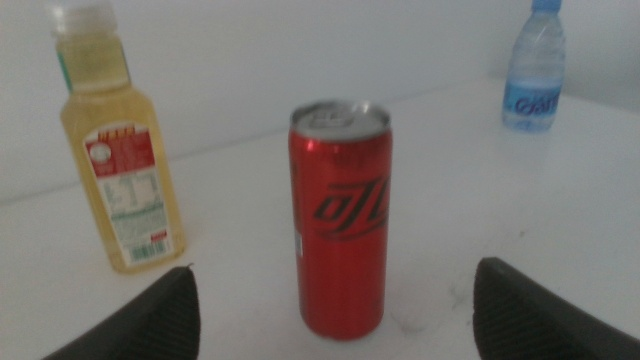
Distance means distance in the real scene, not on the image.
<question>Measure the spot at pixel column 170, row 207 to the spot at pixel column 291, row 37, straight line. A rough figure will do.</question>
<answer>around 31 cm</answer>
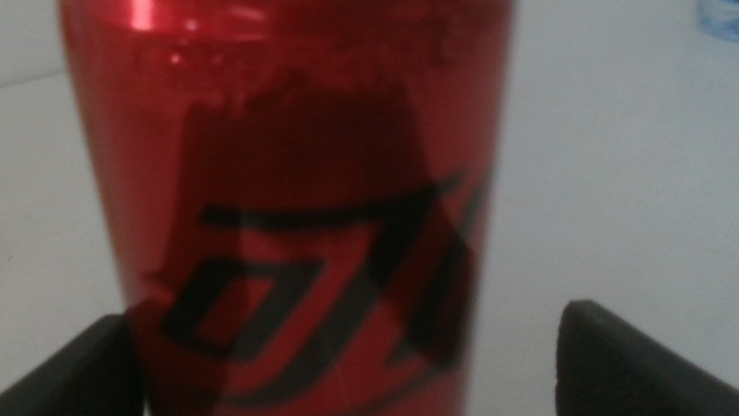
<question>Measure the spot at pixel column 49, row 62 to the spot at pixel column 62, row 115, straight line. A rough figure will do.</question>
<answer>around 6 cm</answer>
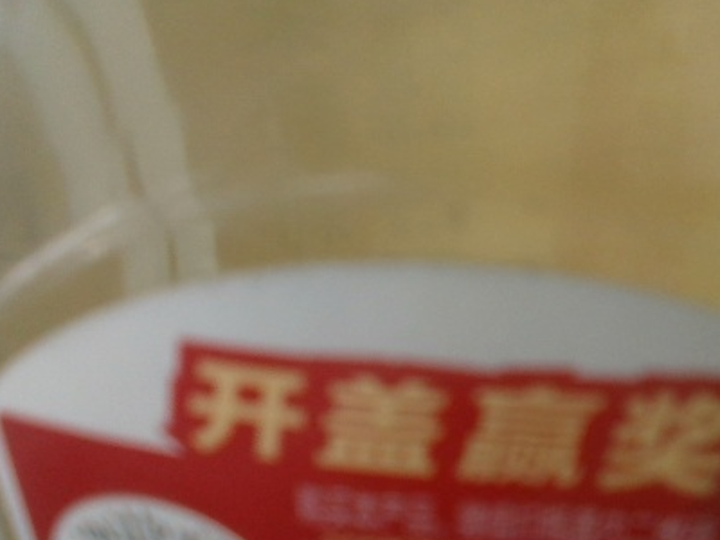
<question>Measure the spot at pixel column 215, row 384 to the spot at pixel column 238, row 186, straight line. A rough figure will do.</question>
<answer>around 15 cm</answer>
